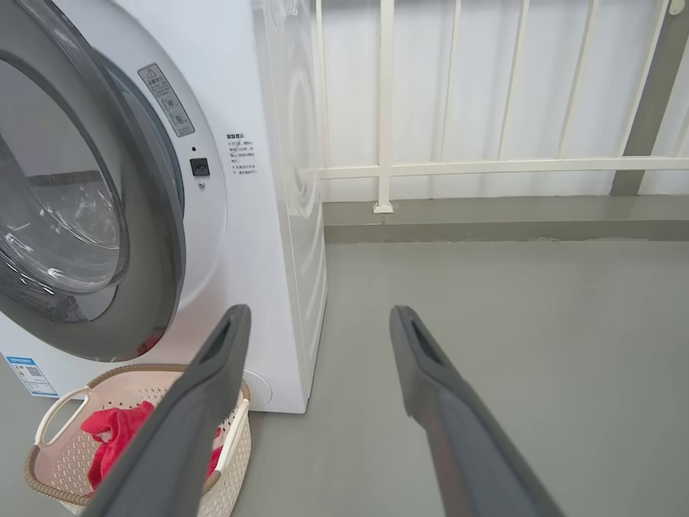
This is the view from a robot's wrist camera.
the spot at pixel (43,362) depth from viewpoint (inches): 23.5
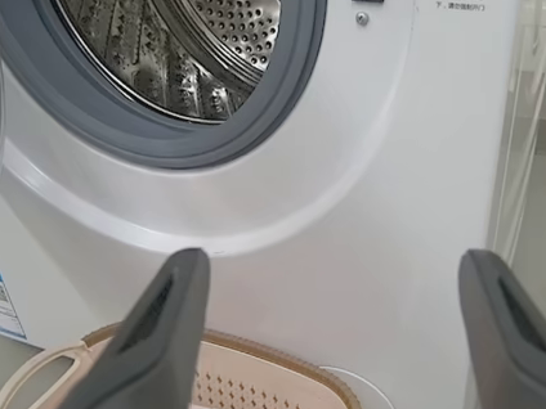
the spot at pixel (193,214) depth from viewpoint (inches): 22.4
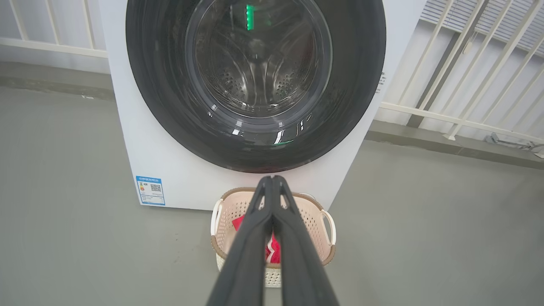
the spot at pixel (281,140) depth from viewpoint (inches): 19.6
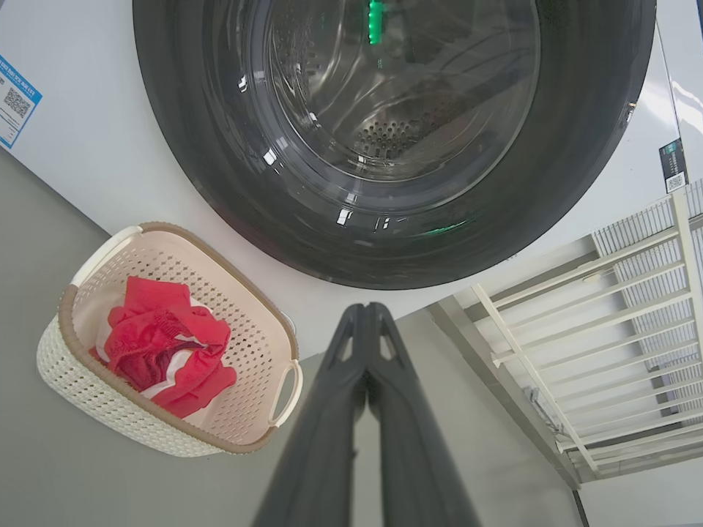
the spot at pixel (636,419) depth from viewpoint (inches): 73.1
